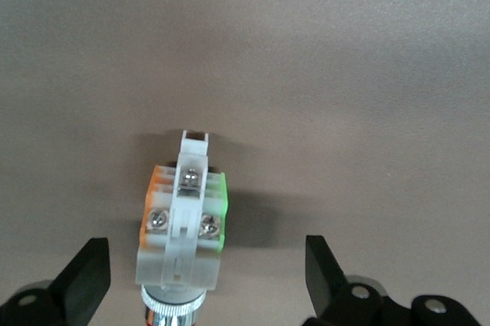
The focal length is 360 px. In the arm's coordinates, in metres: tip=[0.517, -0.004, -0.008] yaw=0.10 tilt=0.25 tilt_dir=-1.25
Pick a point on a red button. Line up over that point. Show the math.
Red button: pixel (182, 222)
Spot straight below the gripper: (209, 246)
Error right in the image ≈ -0.007 m
Error up in the image ≈ 0.037 m
Image right, in the arm's axes = (cos(yaw), sin(yaw)) = (cos(0.10), sin(0.10)) = (0.995, 0.100)
Image up, in the arm's axes = (-sin(yaw), cos(yaw)) = (-0.100, 0.995)
Move = error right × image right + error up × image up = -0.007 × (0.995, 0.100) + 0.037 × (-0.100, 0.995) = (-0.011, 0.036) m
Target = tip + move = (0.517, -0.004) + (-0.011, 0.036) = (0.506, 0.032) m
Length of the move = √((-0.011)² + 0.036²) = 0.038 m
Lined up before moving (within 0.02 m)? 0.038 ≥ 0.02, so no
